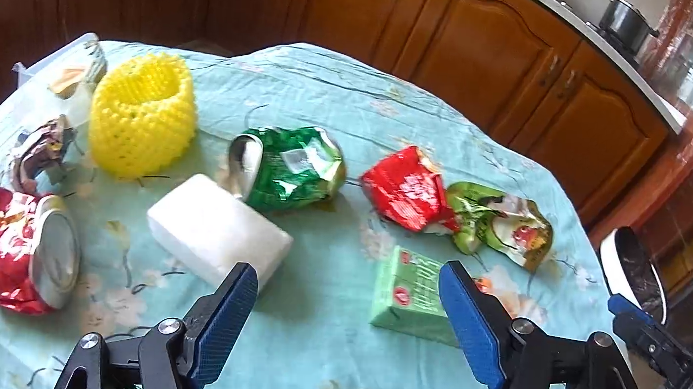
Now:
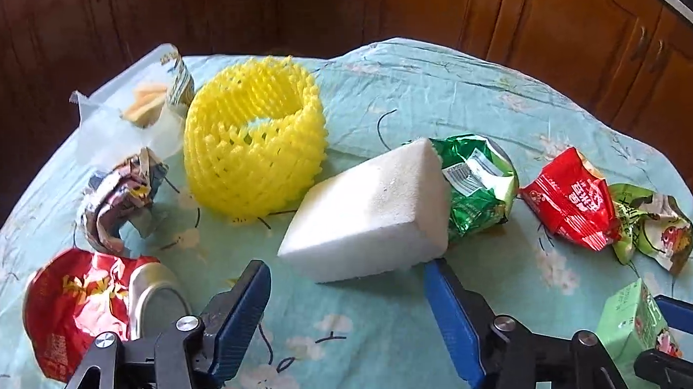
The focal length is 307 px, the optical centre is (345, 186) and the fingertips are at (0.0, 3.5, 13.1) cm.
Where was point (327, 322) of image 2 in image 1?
[173, 260]
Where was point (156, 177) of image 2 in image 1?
[67, 137]
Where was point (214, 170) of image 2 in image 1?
[107, 135]
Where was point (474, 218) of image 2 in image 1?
[295, 189]
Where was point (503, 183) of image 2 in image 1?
[330, 166]
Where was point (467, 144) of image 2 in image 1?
[308, 134]
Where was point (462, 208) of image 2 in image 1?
[288, 182]
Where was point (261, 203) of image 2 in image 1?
[139, 165]
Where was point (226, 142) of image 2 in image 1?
[118, 114]
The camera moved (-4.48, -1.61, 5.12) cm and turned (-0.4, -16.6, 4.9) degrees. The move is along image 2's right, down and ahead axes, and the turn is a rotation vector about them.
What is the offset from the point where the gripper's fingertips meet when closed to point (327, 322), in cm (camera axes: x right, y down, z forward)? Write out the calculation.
Same point in image 1: (173, 260)
Lens distortion: large, but it mostly cancels out here
Corrected for the turn = (173, 260) rotated by (0.4, 16.6, -4.9) degrees = (282, 260)
Parallax in y = 260 - 322 = -62 px
Pixels from centre = 260 - 186 = 74 px
Depth = (focal length × move down - pixels from centre × move ahead) / parallax = (307 × (-1.61) - 74 × 5.12) / (-62) = (-494.27 - 378.88) / (-62) = -873.15 / (-62) = 14.1 cm
Right of the camera ≈ -0.9 cm
Down from the camera ≈ 6.8 cm
From the fingertips = (right, down, depth) - fingertips = (-0.9, 6.8, 14.1) - (0.0, 3.5, 13.1) = (-0.9, 3.3, 1.0) cm
Between the fingers? no
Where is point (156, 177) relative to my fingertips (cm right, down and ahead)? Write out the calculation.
Same point in image 1: (67, 137)
Lens distortion: too large to triangulate
Estimated depth ≈ 16.0 cm
Right of the camera ≈ -11.4 cm
Down from the camera ≈ -0.5 cm
From the fingertips = (right, down, depth) - fingertips = (-11.4, -0.5, 16.0) - (0.0, 3.5, 13.1) = (-11.4, -4.0, 2.9) cm
Between the fingers? no
